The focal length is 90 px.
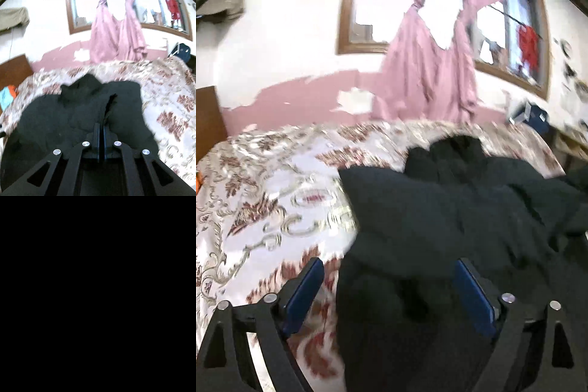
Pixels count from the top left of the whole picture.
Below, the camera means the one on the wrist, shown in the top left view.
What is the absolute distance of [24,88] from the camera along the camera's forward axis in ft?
3.015

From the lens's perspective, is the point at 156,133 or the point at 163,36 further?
the point at 163,36

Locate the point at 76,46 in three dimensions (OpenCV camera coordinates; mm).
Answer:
(-278, -660, 1048)

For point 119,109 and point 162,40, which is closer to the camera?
point 119,109

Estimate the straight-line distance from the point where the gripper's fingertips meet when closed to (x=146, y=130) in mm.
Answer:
133

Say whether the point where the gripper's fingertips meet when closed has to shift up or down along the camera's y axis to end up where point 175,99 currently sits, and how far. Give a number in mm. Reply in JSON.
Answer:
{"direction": "up", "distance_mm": 40}

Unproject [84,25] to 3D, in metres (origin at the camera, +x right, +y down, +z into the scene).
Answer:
(-0.174, -0.887, 0.877)

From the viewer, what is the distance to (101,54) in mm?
1027

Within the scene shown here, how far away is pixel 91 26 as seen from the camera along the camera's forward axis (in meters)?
0.868

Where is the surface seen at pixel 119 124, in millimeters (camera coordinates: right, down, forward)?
(51, 61, 210)

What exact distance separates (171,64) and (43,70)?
175.2cm

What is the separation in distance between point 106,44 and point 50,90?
0.787 meters

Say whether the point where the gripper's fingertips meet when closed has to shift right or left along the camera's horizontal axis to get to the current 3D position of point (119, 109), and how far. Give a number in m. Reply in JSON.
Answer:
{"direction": "right", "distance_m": 0.056}

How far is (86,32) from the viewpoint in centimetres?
92.5

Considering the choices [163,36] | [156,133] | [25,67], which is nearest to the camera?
[156,133]

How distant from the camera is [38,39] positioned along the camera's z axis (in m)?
0.994

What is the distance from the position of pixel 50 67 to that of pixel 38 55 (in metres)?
0.317

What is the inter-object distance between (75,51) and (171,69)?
3.722ft

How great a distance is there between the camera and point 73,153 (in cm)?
6.1

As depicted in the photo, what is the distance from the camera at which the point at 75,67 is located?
1.204 meters

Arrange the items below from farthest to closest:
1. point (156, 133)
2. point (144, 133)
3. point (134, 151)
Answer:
point (156, 133) > point (144, 133) > point (134, 151)

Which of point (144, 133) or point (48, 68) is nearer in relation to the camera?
point (144, 133)

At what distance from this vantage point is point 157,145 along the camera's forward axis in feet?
0.522

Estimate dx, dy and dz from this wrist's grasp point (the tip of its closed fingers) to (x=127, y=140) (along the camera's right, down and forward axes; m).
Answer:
(0.059, 0.048, 0.046)

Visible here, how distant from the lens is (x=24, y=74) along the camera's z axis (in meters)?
1.088

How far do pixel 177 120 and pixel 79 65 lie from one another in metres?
1.196

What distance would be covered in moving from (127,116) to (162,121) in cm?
16.7
